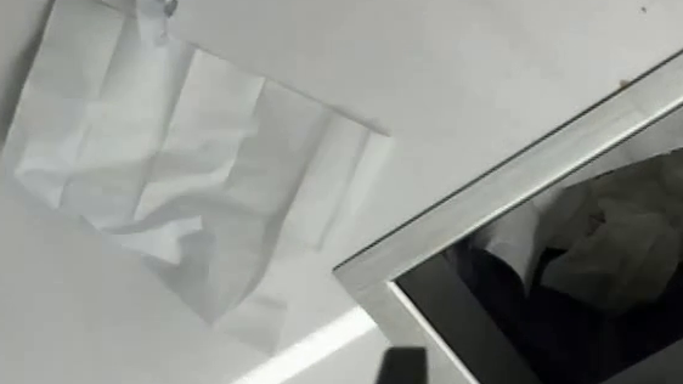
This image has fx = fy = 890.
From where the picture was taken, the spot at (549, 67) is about 0.328 m away.
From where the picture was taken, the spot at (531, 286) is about 0.592 m away.
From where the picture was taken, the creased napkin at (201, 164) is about 0.357 m away.
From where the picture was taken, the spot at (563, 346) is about 0.552 m away.
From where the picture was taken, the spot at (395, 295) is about 0.377 m away.
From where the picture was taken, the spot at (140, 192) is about 0.358 m away.
